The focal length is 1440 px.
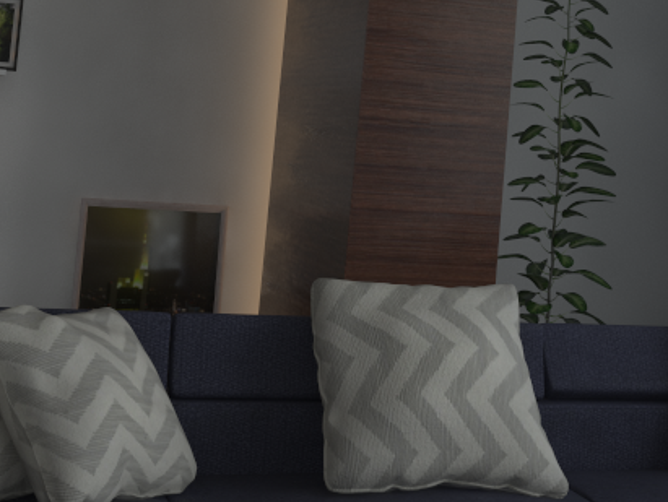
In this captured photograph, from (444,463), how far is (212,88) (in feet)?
8.36

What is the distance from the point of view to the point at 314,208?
4482 millimetres

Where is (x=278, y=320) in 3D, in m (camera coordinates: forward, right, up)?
(3.09, -0.11, -0.14)

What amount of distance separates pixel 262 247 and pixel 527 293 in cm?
97

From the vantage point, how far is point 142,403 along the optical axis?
9.07 ft

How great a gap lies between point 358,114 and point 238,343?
1.19 m

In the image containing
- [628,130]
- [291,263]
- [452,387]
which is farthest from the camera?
[628,130]

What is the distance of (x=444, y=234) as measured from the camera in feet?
13.7

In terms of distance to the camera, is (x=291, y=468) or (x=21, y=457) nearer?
(x=21, y=457)

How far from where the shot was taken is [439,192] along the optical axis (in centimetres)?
416

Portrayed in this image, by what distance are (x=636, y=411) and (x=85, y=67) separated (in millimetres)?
2515

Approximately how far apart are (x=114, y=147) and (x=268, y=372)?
2.18m

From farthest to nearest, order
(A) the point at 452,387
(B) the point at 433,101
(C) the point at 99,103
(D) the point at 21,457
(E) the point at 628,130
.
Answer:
(E) the point at 628,130 > (C) the point at 99,103 > (B) the point at 433,101 > (A) the point at 452,387 > (D) the point at 21,457

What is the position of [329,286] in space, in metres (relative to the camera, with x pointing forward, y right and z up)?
(3.05, -0.01, -0.07)

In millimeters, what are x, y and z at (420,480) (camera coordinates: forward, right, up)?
(2859, 169, -430)

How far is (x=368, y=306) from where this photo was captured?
3.02 metres

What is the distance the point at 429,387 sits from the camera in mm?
2894

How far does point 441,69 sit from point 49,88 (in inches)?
60.5

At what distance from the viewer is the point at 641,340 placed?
3357 mm

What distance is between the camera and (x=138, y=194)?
510 cm

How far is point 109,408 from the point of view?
2674mm

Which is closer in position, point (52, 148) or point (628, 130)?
point (52, 148)
